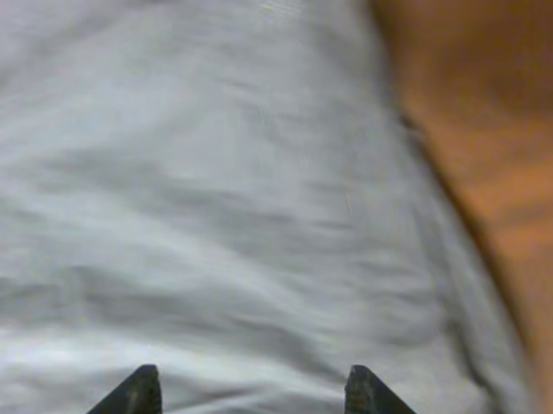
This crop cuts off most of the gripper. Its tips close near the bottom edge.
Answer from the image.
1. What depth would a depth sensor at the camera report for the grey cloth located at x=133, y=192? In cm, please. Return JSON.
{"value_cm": 27.2}
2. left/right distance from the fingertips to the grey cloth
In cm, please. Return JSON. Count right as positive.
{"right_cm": -7.6}
